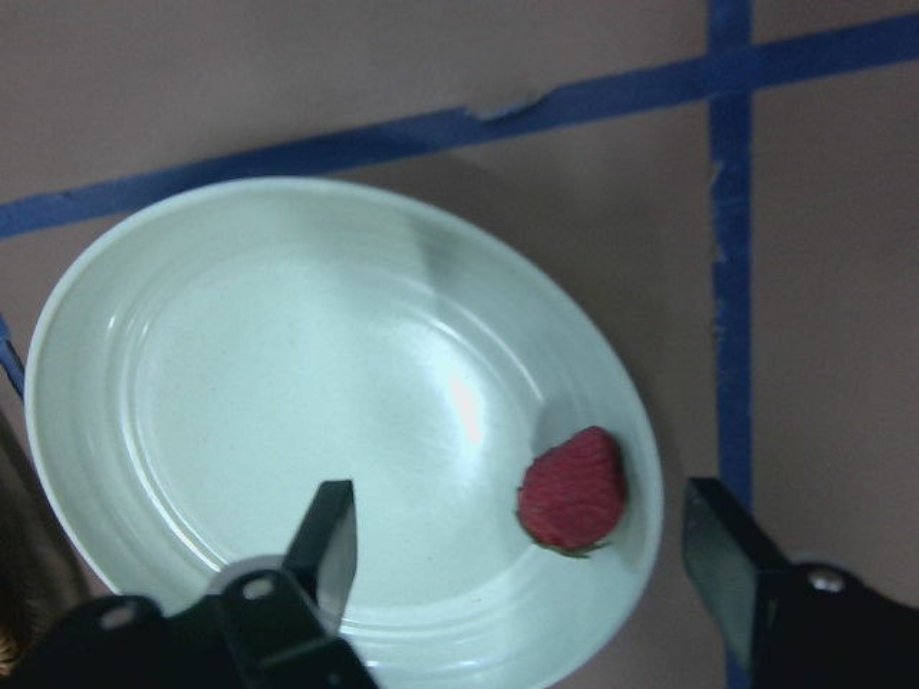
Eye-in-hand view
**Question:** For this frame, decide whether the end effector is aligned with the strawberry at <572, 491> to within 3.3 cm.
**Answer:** yes

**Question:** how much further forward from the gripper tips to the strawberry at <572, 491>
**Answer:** 3.2 cm

